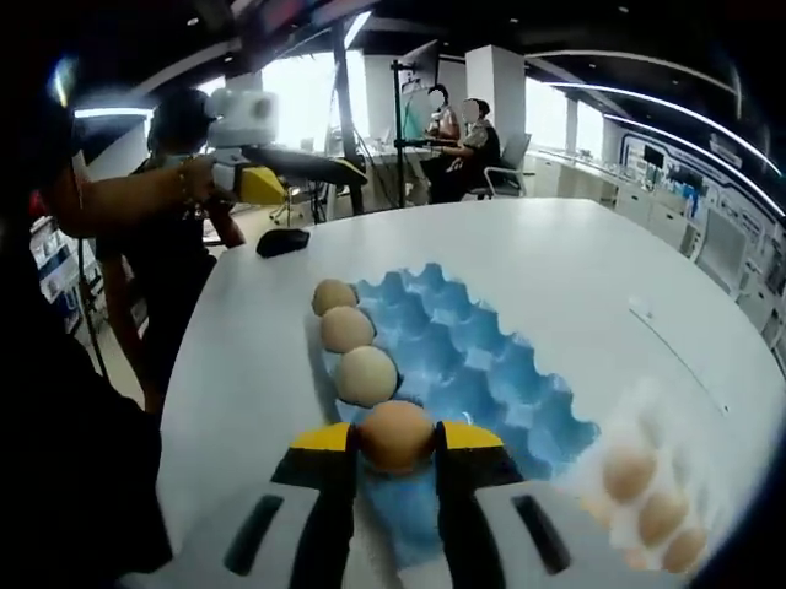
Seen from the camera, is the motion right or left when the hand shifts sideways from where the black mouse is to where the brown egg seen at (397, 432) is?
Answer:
right
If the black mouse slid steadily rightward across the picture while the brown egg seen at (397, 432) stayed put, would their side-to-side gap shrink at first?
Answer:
yes
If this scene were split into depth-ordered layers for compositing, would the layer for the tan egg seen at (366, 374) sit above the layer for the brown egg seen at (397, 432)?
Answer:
no
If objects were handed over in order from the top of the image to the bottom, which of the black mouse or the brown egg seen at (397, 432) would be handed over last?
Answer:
the brown egg
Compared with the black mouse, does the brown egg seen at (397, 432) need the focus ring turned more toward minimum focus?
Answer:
yes
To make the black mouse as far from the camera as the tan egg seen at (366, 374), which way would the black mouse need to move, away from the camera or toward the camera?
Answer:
toward the camera
